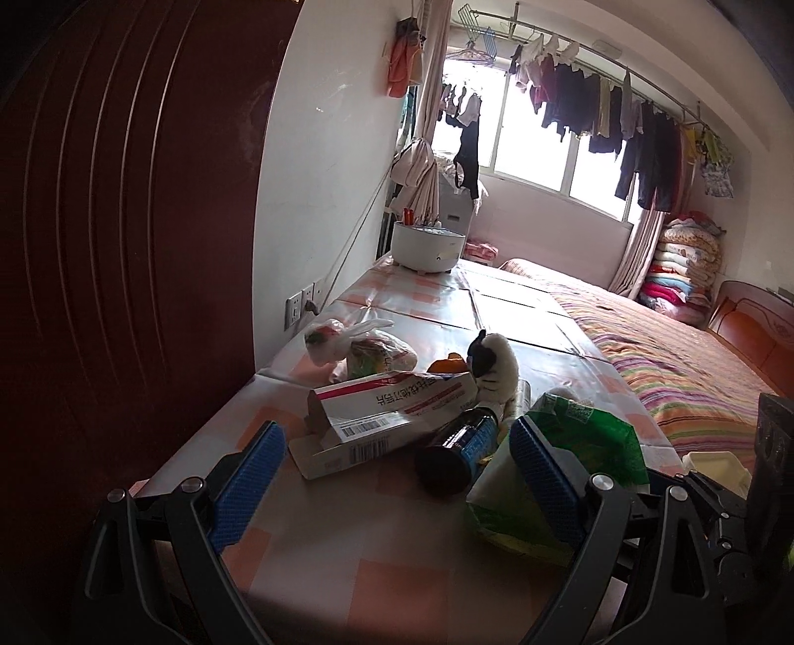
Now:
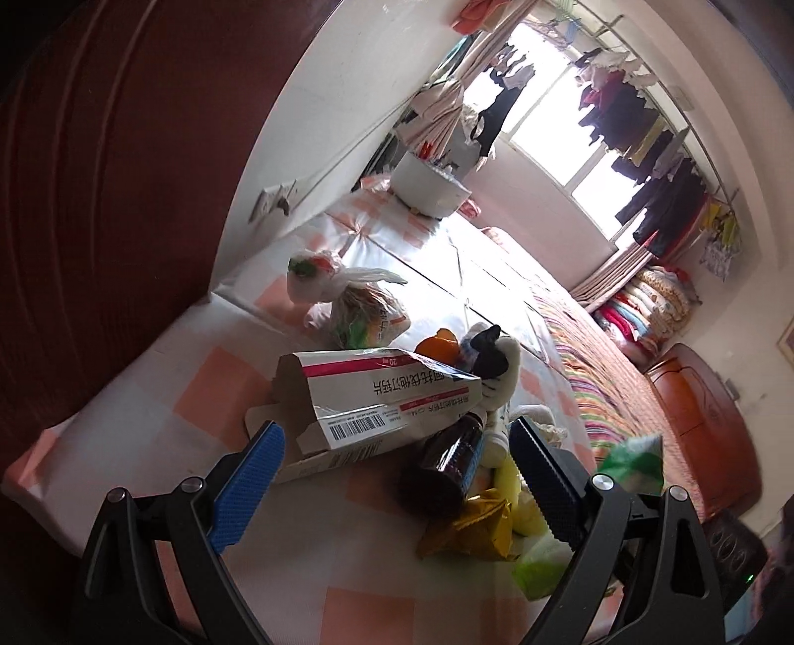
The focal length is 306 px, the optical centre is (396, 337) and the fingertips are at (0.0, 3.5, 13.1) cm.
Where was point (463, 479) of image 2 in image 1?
[462, 450]
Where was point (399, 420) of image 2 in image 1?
[403, 419]
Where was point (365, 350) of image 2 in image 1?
[366, 376]
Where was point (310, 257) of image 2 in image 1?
[317, 328]
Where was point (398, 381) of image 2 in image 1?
[399, 393]
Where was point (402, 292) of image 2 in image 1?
[414, 339]
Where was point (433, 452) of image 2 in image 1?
[438, 438]
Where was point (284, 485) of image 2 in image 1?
[317, 481]
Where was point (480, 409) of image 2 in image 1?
[491, 403]
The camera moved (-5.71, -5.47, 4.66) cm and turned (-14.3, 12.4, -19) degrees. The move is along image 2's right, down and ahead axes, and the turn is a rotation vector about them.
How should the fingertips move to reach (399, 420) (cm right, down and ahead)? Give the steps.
Match in image 1: (403, 419)
Lens distortion: small
Corrected for the turn = (403, 419) rotated by (14.3, -12.4, 19) degrees = (323, 330)
Disparity in y = 330 - 420 = -90 px
Pixels from centre = 330 - 337 = -7 px
Depth = (focal length * move down - pixels from centre * move ahead) / disparity = (306 * (-5.47) - (-7) * 4.66) / (-90) = (-1673.82 - (-32.62)) / (-90) = -1641.2 / (-90) = 18.2 cm
Right of the camera ~ 0.2 cm
Down from the camera ~ 5.1 cm
Offset = (right, down, depth) - fingertips = (0.2, 5.1, 18.2) - (0.0, 3.5, 13.1) = (0.2, 1.6, 5.1) cm
Is that point where the fingertips would close? no
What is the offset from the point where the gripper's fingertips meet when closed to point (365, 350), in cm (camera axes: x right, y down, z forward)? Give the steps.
Match in image 1: (366, 376)
Lens distortion: small
Corrected for the turn = (366, 376) rotated by (14.3, -12.4, 19) degrees = (298, 276)
Disparity in y = 276 - 350 = -74 px
Pixels from centre = 276 - 337 = -61 px
Depth = (focal length * move down - pixels from centre * move ahead) / disparity = (306 * (-5.47) - (-61) * 4.66) / (-74) = (-1673.82 - (-284.26)) / (-74) = -1389.56 / (-74) = 18.8 cm
Right of the camera = (x - centre x) * depth / focal length = (365 - 396) * 18.8 / 306 = -1.9 cm
Down from the camera = (y - centre y) * depth / focal length = (350 - 337) * 18.8 / 306 = 0.8 cm
Offset = (right, down, depth) - fingertips = (-1.9, 0.8, 18.8) - (0.0, 3.5, 13.1) = (-1.9, -2.7, 5.7) cm
Is that point where the fingertips would close? no
